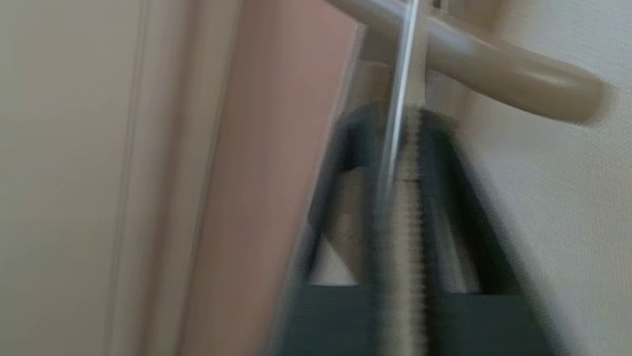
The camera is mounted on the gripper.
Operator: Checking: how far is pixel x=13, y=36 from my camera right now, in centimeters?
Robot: around 53.4 centimeters
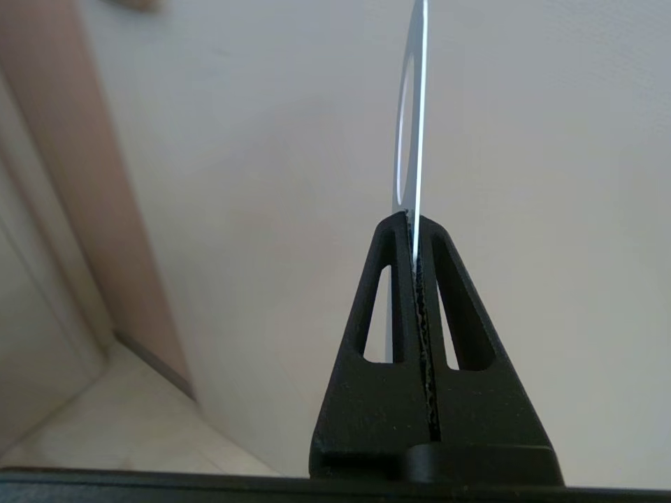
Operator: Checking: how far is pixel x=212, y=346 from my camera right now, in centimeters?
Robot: around 69.8 centimeters
